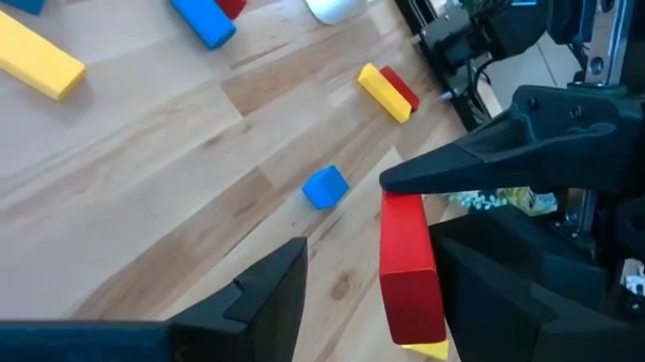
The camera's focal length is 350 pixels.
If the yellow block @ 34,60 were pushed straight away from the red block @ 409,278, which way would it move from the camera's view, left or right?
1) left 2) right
1)
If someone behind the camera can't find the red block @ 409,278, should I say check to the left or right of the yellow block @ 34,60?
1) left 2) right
2)
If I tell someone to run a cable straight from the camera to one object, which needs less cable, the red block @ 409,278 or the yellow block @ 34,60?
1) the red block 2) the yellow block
1)
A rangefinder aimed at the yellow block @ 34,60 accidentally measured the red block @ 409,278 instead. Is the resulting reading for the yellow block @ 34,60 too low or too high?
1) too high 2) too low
2)
